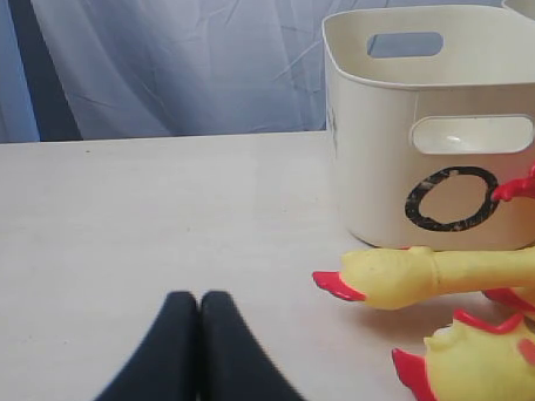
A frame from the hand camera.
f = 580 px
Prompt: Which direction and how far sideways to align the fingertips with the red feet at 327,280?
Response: 8.7 cm to the right

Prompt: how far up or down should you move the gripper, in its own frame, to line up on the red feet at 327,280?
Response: 12.7 cm down

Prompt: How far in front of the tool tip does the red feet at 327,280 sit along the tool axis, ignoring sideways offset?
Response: 23.4 cm

